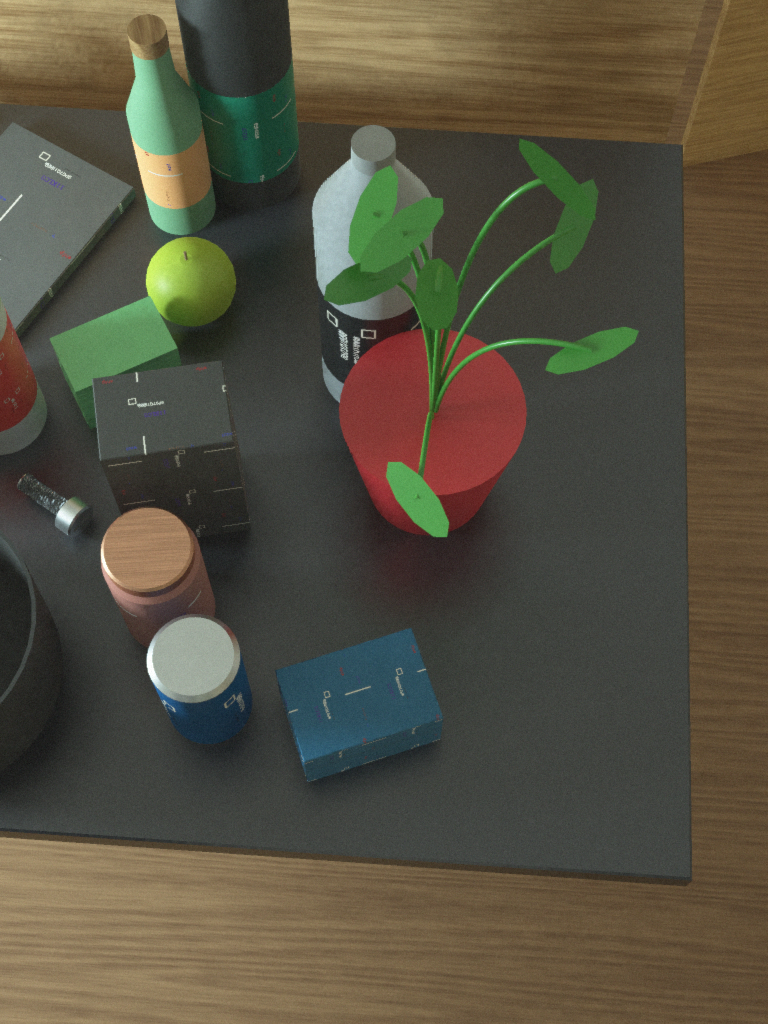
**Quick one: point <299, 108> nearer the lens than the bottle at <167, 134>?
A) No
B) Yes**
A) No

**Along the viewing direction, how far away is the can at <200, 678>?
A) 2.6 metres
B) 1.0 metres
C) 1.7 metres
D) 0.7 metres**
B) 1.0 metres

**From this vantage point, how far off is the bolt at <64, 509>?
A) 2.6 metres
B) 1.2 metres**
B) 1.2 metres

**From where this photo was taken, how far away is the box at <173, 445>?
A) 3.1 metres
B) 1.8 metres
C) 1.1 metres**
C) 1.1 metres

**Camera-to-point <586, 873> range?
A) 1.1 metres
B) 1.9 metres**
A) 1.1 metres

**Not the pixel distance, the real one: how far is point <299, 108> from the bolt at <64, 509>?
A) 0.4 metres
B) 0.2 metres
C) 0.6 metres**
C) 0.6 metres

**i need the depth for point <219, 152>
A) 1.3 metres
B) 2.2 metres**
A) 1.3 metres

